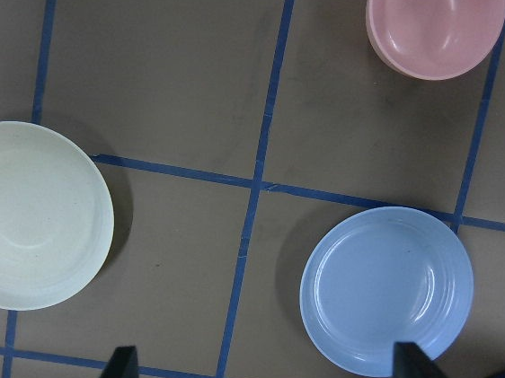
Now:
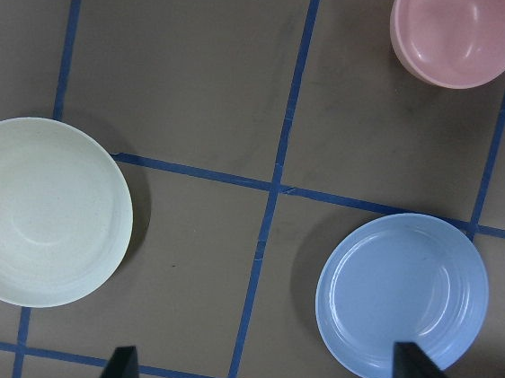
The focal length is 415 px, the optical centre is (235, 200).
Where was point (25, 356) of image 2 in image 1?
[14, 359]
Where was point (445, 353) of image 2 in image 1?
[431, 345]
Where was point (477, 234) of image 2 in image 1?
[461, 226]
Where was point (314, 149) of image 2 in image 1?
[294, 145]
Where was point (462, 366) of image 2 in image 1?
[450, 358]
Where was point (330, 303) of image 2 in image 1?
[314, 297]
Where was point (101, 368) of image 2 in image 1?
[93, 369]
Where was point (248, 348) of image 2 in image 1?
[235, 345]
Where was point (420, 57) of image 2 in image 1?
[397, 49]
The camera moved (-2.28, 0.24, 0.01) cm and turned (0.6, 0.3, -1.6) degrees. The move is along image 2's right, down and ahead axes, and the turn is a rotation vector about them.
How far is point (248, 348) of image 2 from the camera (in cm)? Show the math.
In image 1: (235, 345)
Lens distortion: small
Corrected for the turn = (235, 345) rotated by (-0.6, -0.3, 1.6) degrees = (229, 350)
Disparity in x = 229 - 248 = -19 px
Pixels from centre = 229 - 235 = -6 px
Depth = (focal length · move right - pixels from centre · move ahead) / disparity = (415 · (-2.28) - (-6) · 0.01) / (-19) = (-946.2 - (-0.06)) / (-19) = -946.14 / (-19) = 49.8 cm
